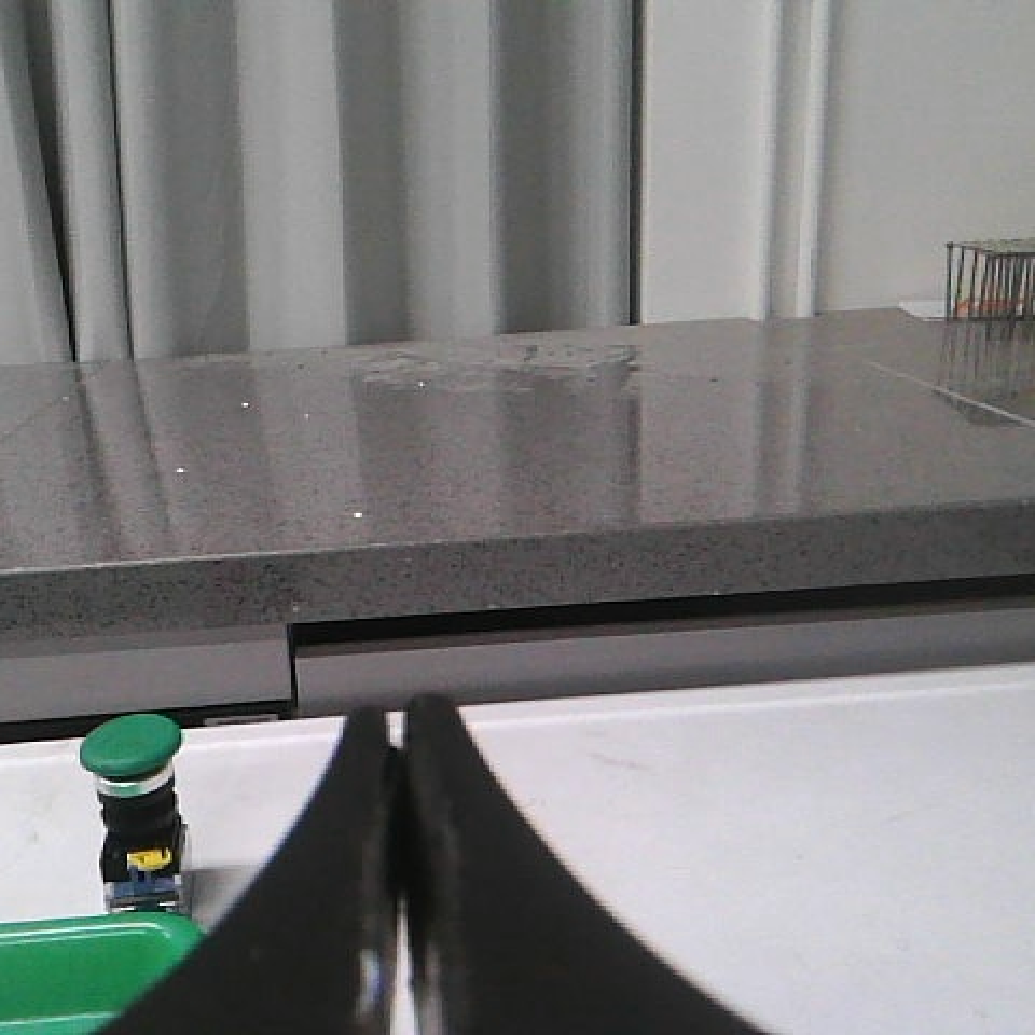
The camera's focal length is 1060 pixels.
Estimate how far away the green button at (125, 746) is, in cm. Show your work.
True size ~ 3.6 cm
Opposite edges: (81, 756), (179, 736)
Apparent size = sqrt((179 - 81)**2 + (756 - 736)**2) = 100 px
Depth = focal length * true size / apparent size = 1060 * 3.6 / 100 = 38.2 cm
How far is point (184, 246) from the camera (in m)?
1.102
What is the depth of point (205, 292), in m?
1.130
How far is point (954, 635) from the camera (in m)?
0.568
